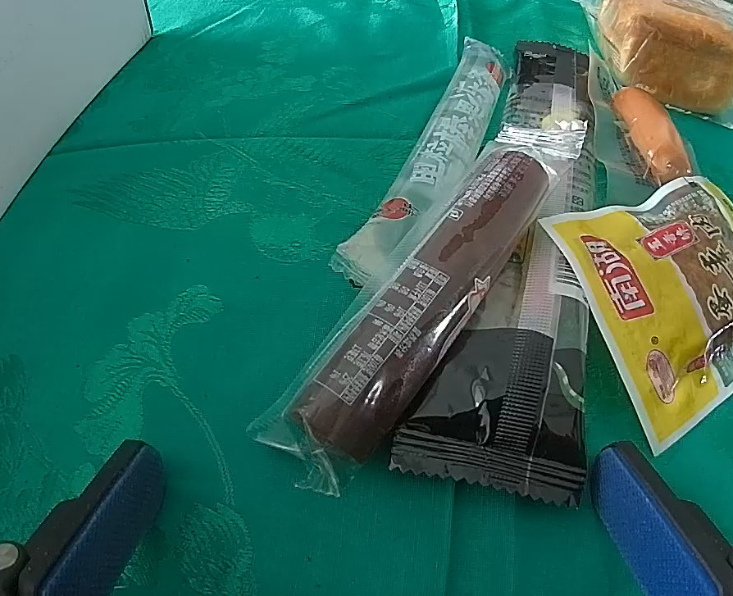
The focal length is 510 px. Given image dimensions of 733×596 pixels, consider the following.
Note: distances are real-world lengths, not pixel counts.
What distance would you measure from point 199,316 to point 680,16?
23.4cm

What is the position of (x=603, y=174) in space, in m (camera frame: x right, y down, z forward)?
(0.085, -0.044, 0.164)

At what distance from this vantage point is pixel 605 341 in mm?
115

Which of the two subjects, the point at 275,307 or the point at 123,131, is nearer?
the point at 275,307

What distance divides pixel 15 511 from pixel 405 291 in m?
0.12

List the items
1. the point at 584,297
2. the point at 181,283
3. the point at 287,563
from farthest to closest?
the point at 181,283 > the point at 584,297 > the point at 287,563

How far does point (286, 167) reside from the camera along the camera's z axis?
0.17m

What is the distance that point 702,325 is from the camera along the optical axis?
0.383ft

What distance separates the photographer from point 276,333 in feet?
0.43

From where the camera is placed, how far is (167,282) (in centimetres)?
14.2

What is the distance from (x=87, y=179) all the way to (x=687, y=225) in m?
0.21

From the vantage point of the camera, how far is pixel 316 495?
0.346ft

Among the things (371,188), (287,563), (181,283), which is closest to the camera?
(287,563)

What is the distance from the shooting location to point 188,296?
139mm

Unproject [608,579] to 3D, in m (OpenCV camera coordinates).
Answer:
(0.053, 0.062, 0.090)

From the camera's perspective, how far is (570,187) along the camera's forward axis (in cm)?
14.2

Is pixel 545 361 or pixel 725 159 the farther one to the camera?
pixel 725 159

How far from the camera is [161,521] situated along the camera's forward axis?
0.10 metres

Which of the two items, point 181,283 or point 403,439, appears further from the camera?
point 181,283

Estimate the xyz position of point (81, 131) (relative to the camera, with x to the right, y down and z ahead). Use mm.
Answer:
(-130, -76, 196)

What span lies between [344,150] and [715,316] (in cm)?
13.4

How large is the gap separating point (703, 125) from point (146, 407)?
0.843 feet
